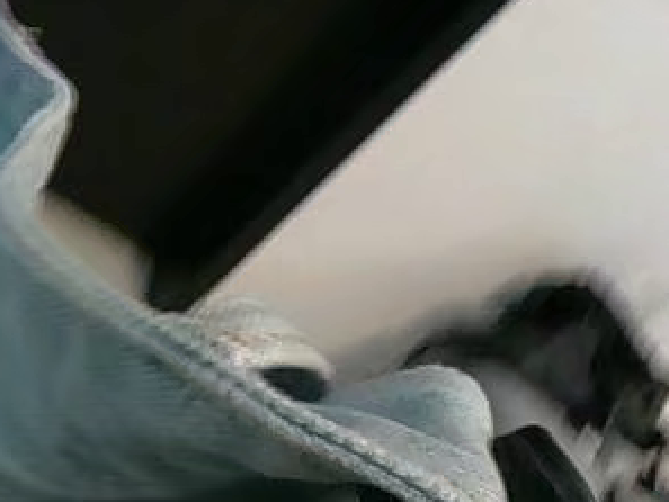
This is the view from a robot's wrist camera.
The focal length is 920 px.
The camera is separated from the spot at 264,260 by 116.0 centimeters.
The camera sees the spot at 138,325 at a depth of 8.8 centimeters.
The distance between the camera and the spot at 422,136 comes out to 106.7 centimeters.
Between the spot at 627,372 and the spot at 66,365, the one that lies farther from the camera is the spot at 627,372.
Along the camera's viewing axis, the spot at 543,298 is 117.6 centimeters out.
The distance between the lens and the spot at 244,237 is 112.8 centimeters.
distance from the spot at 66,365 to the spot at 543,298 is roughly 111.9 centimeters
